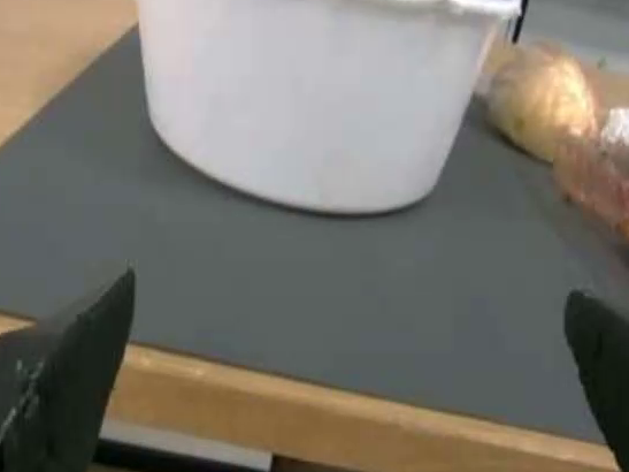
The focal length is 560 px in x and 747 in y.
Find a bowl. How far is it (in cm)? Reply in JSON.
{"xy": [316, 63], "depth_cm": 25.9}
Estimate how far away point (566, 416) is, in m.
0.228
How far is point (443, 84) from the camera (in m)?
0.287
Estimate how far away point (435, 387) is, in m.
0.227
